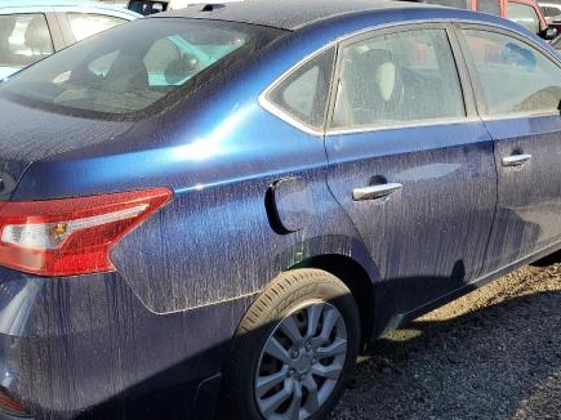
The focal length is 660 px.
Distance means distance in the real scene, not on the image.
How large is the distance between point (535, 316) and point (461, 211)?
3.77 feet

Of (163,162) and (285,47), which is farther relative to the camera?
(285,47)

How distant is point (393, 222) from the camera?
8.51 ft

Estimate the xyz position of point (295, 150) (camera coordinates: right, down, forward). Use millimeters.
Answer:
(53, -208, 2294)

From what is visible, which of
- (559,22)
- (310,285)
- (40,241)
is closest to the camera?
(40,241)

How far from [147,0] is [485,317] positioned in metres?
10.6

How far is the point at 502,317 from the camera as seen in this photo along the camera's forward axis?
12.0 ft

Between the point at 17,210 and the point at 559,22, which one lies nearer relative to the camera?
the point at 17,210

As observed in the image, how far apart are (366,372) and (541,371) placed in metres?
0.82

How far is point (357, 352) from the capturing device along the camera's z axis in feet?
8.81

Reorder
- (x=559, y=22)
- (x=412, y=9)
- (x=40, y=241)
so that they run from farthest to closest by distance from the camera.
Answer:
1. (x=559, y=22)
2. (x=412, y=9)
3. (x=40, y=241)

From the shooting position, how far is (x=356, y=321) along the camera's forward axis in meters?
2.61

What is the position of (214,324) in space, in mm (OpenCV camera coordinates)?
(-211, 365, 2117)

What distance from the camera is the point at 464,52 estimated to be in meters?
3.10

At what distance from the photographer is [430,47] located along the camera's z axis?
2995 mm

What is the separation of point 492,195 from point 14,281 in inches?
82.6

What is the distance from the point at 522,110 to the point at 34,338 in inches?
101

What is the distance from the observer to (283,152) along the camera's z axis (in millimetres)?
2253

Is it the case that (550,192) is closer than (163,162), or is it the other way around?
(163,162)

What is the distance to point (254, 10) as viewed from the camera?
2.90 metres

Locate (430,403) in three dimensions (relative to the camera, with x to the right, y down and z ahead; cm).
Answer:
(64, 83, 286)

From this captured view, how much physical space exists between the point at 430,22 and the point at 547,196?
3.74 ft

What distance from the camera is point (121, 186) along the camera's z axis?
6.22 feet
